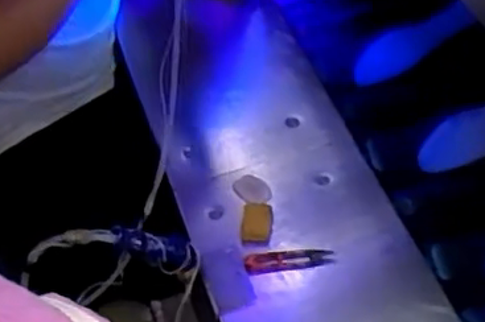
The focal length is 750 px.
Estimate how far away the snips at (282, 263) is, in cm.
85.2
